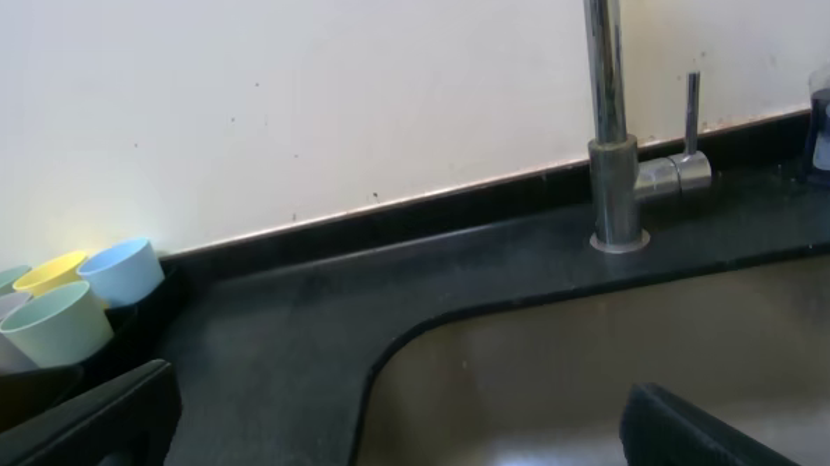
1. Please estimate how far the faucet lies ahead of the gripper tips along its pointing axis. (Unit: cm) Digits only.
28.8
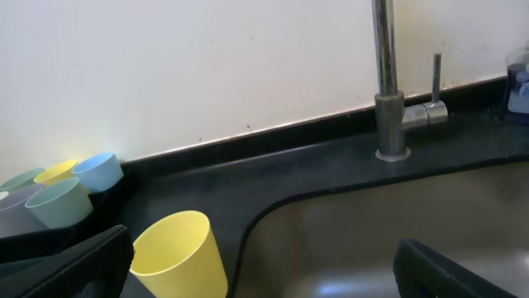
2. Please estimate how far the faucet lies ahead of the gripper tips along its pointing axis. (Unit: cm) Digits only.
28.8
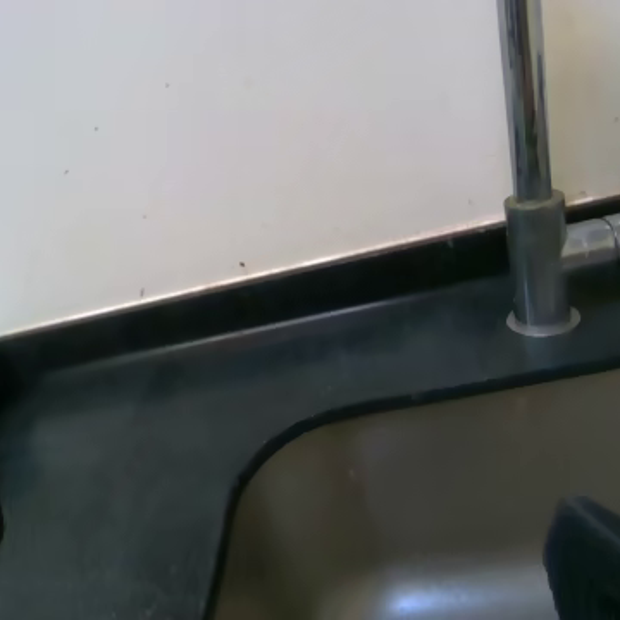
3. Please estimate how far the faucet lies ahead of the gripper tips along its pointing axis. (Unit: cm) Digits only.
28.8
